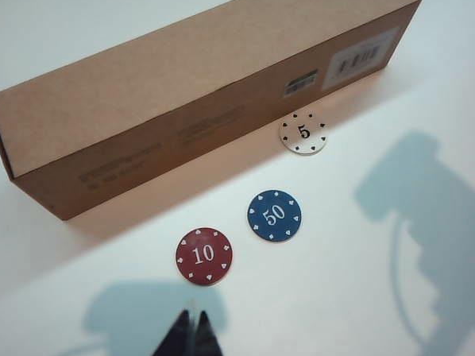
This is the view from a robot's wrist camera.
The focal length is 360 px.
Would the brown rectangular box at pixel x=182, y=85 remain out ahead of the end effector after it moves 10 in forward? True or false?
false
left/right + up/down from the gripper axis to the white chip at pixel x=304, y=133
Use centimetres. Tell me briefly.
The gripper should go 6.8 cm right and 2.6 cm down.
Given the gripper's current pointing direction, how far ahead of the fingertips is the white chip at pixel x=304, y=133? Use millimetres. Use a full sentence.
The remaining forward travel before the fingers are even with the white chip at pixel x=304, y=133 is 205 mm.
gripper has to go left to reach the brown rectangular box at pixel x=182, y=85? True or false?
true
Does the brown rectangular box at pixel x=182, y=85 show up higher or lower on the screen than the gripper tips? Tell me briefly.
In the image, the brown rectangular box at pixel x=182, y=85 appears higher than the gripper tips.
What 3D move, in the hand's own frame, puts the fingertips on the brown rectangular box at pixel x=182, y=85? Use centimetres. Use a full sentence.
Move the gripper 2.1 cm left, 2.3 cm up and 16.0 cm forward.
